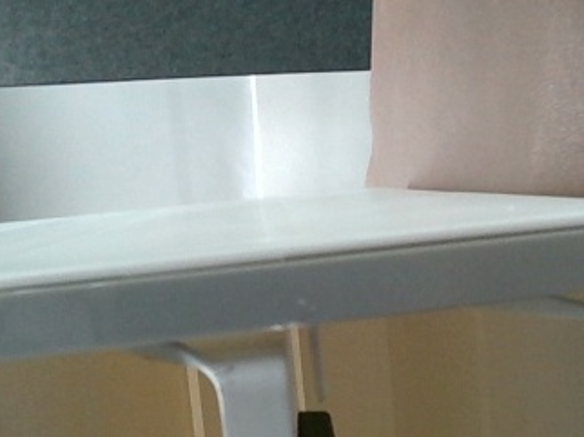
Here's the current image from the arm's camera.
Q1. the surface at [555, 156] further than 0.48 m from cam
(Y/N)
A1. N

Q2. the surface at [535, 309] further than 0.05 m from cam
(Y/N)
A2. Y

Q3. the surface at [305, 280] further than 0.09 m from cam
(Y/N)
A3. Y

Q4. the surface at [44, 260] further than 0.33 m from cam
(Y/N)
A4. N

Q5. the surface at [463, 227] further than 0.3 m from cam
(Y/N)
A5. N

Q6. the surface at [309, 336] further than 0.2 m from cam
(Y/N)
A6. N

